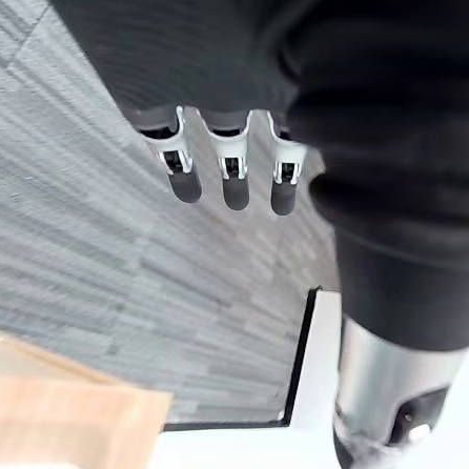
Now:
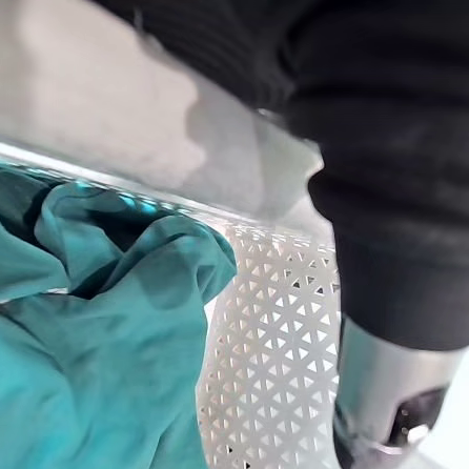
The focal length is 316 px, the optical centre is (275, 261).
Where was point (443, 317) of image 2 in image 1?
on the gripper
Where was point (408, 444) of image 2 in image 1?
on the gripper
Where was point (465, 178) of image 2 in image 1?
on the gripper
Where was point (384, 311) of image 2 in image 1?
on the gripper
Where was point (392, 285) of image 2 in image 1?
on the gripper
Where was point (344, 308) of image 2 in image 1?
on the gripper
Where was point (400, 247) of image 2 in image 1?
on the gripper
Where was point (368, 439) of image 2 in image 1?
on the gripper
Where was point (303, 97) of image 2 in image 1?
on the gripper
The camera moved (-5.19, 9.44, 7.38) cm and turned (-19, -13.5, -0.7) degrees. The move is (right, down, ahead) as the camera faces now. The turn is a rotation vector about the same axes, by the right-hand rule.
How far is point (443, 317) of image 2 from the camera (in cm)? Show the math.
Same point in image 1: it moves with the camera, so can't triangulate
Depth ≈ 5.4 cm
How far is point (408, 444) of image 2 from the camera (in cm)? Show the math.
Same point in image 1: it moves with the camera, so can't triangulate
Depth ≈ 7.0 cm
